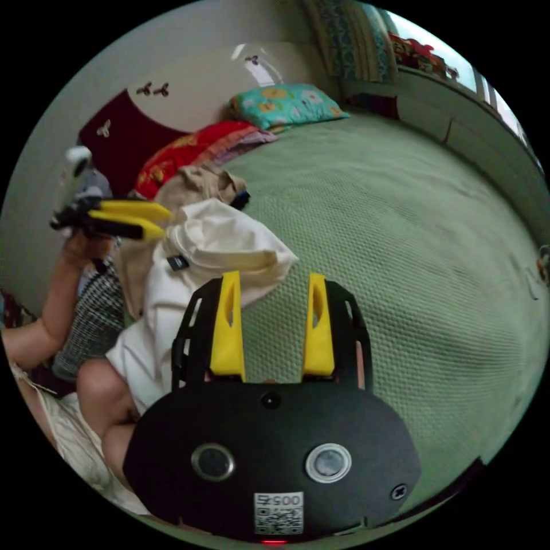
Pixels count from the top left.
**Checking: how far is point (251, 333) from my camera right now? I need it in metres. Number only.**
0.21

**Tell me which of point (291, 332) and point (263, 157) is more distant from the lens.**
point (263, 157)

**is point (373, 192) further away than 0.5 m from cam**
Nope.

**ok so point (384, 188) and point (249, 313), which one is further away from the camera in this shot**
point (384, 188)

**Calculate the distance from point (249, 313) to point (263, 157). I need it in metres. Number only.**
0.50

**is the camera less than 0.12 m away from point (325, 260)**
Nope.

